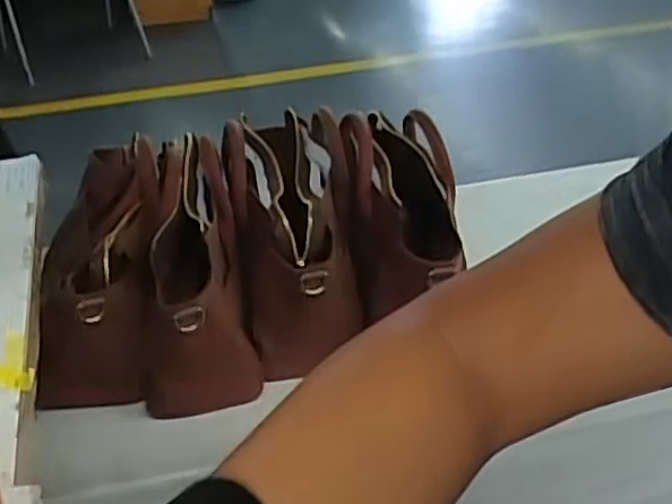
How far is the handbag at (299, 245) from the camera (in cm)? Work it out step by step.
Edges: (241, 118), (283, 379)
Physical span: about 29.6 cm
Span in pixels = sqrt((283 - 241)^2 + (379 - 118)^2) = 264 px
Focal length: about 760 px
Depth = focal length * physical span / span in pixels = 760 * 29.6 / 264 = 85.2 cm
